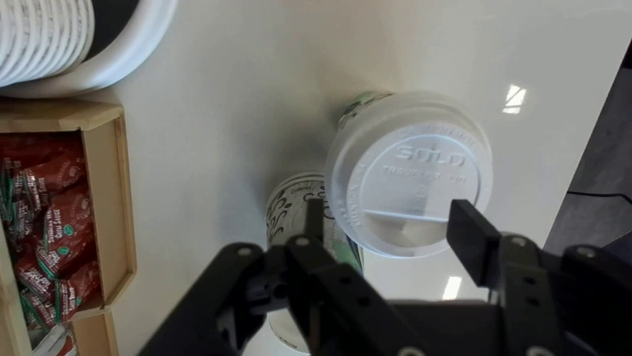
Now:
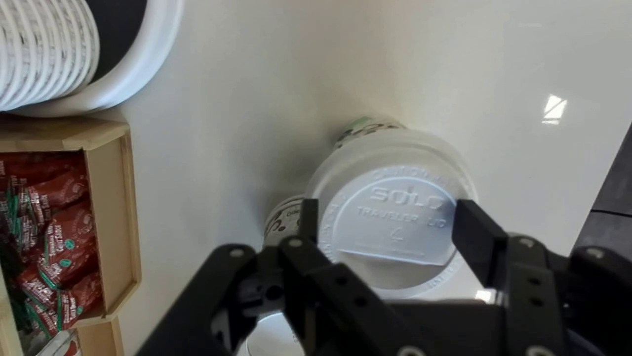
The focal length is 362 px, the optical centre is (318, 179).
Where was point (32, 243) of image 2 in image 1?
[27, 231]
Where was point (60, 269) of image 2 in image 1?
[58, 257]
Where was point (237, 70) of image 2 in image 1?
[237, 48]
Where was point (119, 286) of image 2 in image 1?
[116, 276]
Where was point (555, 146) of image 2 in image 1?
[542, 117]
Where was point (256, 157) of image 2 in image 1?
[257, 136]
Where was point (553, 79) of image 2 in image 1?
[541, 52]
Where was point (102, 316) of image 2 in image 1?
[101, 307]
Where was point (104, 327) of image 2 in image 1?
[97, 320]
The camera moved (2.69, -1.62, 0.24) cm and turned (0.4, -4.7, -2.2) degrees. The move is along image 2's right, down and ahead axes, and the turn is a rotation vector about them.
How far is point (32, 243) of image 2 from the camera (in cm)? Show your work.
Same point in image 1: (27, 231)
Lens distortion: small
Without the rotation = (27, 231) rotated by (-0.4, 4.7, 2.2) degrees = (71, 220)
Shift in x = 71 − 32 = 39 px
Pixels from centre = 71 − 318 = -247 px
Depth = (focal length × move right − pixels from centre × move ahead) ÷ shift = (362 × 2.69 − (-247) × 0.24) ÷ 39 = (973.78 − (-59.28)) ÷ 39 = 1033.06 ÷ 39 = 26.5 cm
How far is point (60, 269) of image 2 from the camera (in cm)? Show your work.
Same point in image 1: (58, 257)
Lens distortion: small
Without the rotation = (58, 257) rotated by (-0.4, 4.7, 2.2) degrees = (98, 246)
Shift in x = 98 − 60 = 38 px
Pixels from centre = 98 − 318 = -220 px
Depth = (focal length × move right − pixels from centre × move ahead) ÷ shift = (362 × 2.69 − (-220) × 0.24) ÷ 38 = (973.78 − (-52.8)) ÷ 38 = 1026.58 ÷ 38 = 27.0 cm
